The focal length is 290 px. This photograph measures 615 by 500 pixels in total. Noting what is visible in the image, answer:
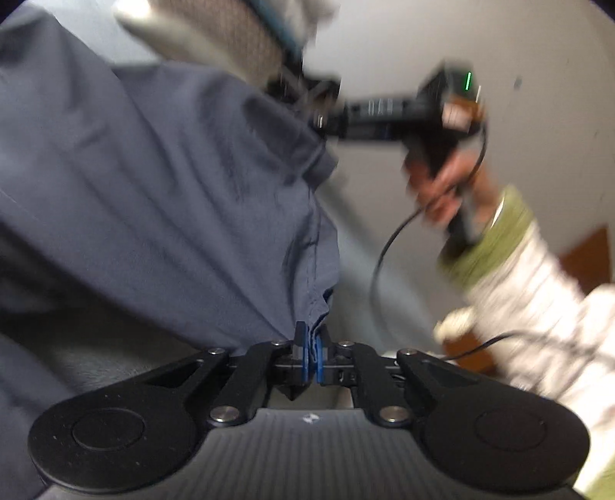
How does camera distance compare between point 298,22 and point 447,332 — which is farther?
point 447,332

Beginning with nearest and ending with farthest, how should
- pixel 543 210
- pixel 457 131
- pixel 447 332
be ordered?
pixel 457 131
pixel 447 332
pixel 543 210

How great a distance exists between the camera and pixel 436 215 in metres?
0.255

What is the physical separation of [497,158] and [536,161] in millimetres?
316

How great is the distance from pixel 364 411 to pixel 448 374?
0.035 m

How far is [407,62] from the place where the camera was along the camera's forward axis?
1.143 m

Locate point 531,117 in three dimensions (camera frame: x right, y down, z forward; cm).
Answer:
(137.2, -90.2, 120.8)

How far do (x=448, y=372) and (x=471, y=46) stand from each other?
1.810 m

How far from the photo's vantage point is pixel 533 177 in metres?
1.396

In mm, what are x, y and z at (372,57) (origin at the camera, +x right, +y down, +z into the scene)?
(321, -1049, 1170)

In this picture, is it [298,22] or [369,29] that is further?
[369,29]

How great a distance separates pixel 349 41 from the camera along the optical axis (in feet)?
3.749

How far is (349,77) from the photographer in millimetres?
1253

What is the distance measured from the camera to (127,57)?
24.6 centimetres

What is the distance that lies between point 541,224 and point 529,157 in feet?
1.624

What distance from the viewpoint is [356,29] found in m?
1.099

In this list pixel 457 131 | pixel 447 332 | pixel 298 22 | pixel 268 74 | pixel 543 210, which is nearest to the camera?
pixel 457 131

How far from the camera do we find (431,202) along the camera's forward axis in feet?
0.825

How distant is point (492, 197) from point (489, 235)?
0.134ft

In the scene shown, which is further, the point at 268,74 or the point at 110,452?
the point at 268,74

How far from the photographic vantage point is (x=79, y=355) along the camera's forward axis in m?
0.114

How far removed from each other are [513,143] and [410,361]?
190.8 cm

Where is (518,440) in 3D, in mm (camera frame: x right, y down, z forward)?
(46, 39, 42)
